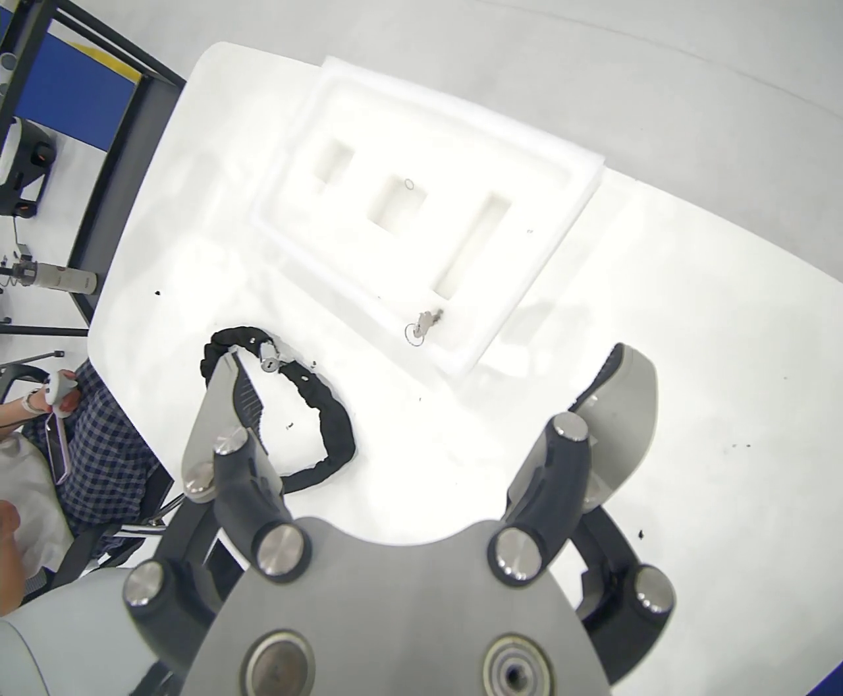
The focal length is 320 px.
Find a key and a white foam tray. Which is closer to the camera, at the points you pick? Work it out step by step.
Key: pixel (425, 324), depth ≈ 27.5 cm
White foam tray: pixel (555, 169), depth ≈ 24.5 cm
Compare the depths: 24.5 < 27.5
Closer: white foam tray
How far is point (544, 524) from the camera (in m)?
0.065
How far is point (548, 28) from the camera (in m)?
0.812
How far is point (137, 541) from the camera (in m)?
0.771
